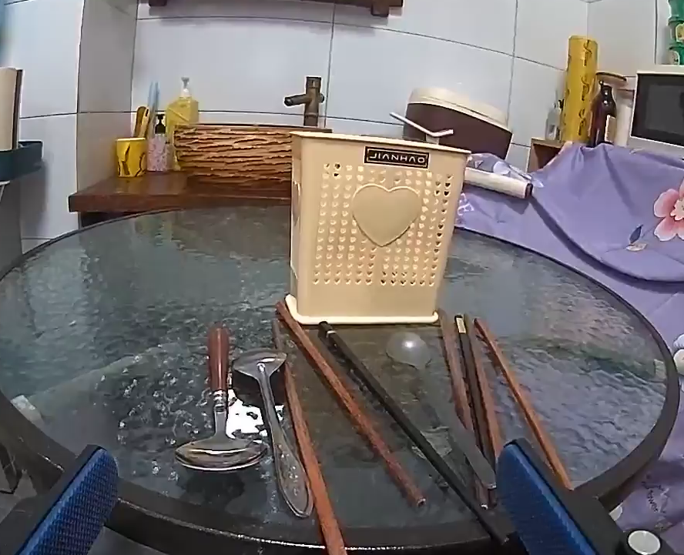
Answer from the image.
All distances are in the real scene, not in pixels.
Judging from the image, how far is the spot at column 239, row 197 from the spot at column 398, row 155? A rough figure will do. My estimate is 64 centimeters.
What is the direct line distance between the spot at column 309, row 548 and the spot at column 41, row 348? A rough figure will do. roughly 26 centimeters
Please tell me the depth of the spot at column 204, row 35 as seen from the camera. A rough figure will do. Maybe 124 centimeters.
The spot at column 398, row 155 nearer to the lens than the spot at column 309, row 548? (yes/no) No.
